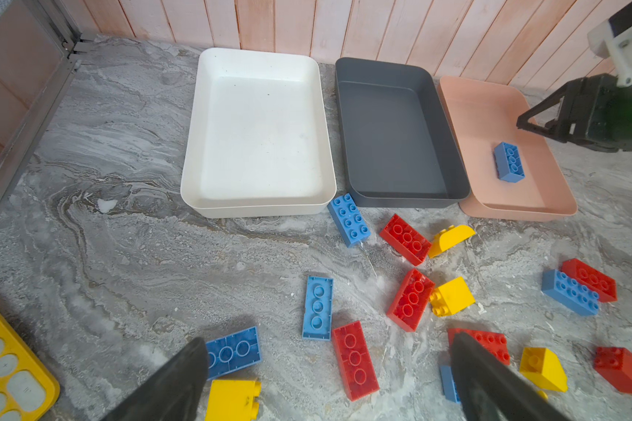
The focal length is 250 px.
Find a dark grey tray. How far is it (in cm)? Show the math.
Pixel: (400, 133)
Edge pixels: (341, 138), (449, 126)
Size in pixels = sqrt((449 - 341)**2 + (138 - 126)**2) = 109 px
Physical size ~ 18.4 cm
Distance = focal length * physical size / size in pixels = 250 * 18.4 / 109 = 42.2 cm
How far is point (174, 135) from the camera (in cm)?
36.0
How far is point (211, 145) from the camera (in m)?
0.361
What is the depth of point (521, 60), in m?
0.560
